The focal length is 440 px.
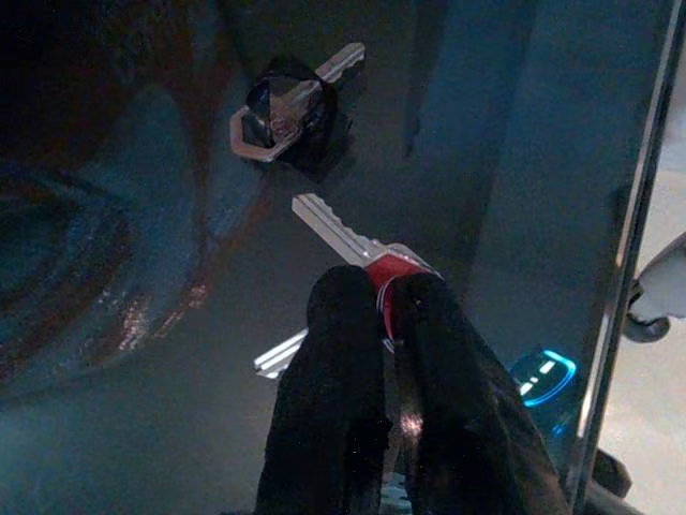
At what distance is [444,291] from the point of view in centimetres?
8.4

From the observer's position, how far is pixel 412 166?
15.0cm

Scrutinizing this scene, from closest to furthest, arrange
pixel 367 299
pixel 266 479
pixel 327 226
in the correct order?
pixel 266 479 → pixel 367 299 → pixel 327 226

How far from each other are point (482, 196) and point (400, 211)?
2.7 cm

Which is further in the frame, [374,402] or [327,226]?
[327,226]

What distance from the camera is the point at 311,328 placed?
0.079 meters

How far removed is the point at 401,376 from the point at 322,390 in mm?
15

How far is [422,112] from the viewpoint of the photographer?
6.07 inches

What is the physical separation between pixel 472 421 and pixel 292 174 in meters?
0.117

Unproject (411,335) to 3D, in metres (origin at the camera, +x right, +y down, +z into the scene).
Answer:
(0.011, 0.013, 0.075)

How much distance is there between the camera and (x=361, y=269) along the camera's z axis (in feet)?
0.305

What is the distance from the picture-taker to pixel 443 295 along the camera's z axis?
0.082 metres

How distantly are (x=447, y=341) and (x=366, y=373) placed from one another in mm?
15

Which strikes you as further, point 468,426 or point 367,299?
point 367,299

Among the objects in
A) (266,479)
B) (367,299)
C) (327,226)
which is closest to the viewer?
(266,479)

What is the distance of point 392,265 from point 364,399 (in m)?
0.046

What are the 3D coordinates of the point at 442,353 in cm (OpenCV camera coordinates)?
(1.5, 1.5, 6.9)

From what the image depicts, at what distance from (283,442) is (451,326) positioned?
3.3 centimetres

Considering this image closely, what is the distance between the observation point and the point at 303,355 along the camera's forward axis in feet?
0.236

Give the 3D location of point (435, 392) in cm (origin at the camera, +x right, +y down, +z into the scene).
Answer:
(1.3, 2.0, 6.3)

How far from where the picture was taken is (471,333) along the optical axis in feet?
0.247

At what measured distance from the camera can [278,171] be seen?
159 mm
